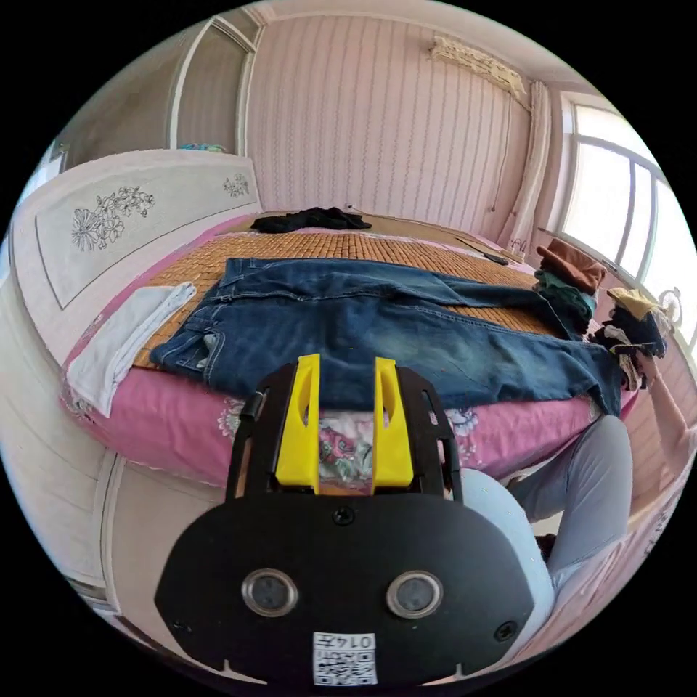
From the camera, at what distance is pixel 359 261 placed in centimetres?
66.0

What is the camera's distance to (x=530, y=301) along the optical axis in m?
0.581

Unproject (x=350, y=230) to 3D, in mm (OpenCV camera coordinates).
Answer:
(-2, -860, 1261)

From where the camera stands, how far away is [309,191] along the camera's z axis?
192.5 centimetres

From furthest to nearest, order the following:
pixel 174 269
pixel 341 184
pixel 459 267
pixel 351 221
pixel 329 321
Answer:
1. pixel 341 184
2. pixel 351 221
3. pixel 459 267
4. pixel 174 269
5. pixel 329 321

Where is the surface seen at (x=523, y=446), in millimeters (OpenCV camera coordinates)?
(342, 180, 294)

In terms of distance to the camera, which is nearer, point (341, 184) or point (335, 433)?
point (335, 433)

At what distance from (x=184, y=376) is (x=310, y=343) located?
25.2cm

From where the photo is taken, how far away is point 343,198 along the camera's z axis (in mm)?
2018

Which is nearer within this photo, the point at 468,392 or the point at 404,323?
the point at 468,392

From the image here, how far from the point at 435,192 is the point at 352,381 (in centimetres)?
283.4

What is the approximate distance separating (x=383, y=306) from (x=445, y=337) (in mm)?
163

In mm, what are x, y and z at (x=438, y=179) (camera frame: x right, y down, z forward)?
(1073, -2149, 1812)

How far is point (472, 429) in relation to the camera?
297mm

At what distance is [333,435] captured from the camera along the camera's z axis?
0.276 m

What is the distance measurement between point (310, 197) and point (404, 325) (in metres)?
2.445

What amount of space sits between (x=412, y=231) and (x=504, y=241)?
6.147ft

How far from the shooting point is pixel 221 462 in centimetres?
25.4

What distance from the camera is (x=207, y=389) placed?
0.293 metres

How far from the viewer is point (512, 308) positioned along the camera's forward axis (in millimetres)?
634

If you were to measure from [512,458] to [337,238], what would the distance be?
1.186 metres

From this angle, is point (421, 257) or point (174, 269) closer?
point (174, 269)

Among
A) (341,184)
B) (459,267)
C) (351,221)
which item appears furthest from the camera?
(341,184)
